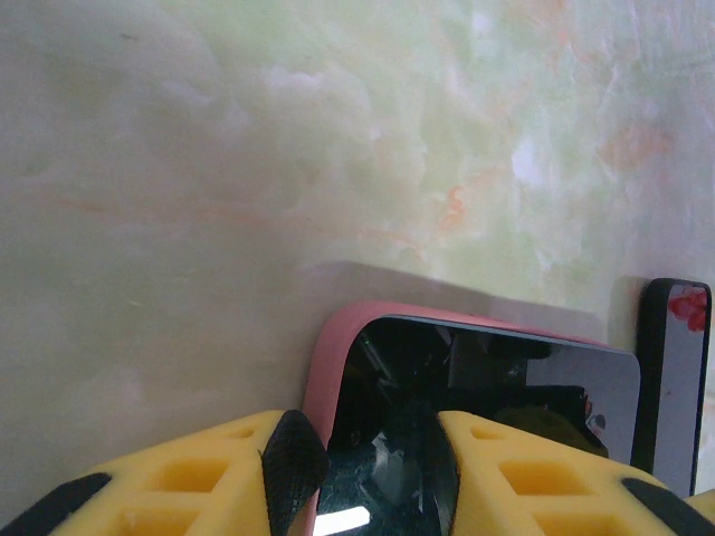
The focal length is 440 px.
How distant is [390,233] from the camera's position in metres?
0.114

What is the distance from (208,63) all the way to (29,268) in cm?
4.8

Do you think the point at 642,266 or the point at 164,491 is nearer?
the point at 164,491

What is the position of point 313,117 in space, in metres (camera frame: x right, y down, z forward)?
(-0.010, -0.034, 0.098)

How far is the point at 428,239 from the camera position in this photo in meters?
0.122

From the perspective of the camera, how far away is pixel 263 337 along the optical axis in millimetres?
93

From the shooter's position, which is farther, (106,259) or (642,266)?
(642,266)

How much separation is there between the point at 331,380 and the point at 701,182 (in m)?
0.298

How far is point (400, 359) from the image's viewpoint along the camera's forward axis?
10.1 cm

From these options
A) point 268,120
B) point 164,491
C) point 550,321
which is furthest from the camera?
point 550,321

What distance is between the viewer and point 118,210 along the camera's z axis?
75 mm

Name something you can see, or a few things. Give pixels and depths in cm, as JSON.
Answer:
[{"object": "flat black slab", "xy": [673, 391], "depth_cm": 22.2}, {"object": "glossy black phone", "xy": [492, 385], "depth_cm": 12.0}]

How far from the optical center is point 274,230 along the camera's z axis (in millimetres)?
93

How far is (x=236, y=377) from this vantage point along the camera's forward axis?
0.293ft

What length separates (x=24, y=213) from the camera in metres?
0.067

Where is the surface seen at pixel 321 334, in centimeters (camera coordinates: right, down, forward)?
(-0.8, 1.5, 10.0)

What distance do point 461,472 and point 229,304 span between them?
53mm

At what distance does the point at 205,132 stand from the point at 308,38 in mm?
34
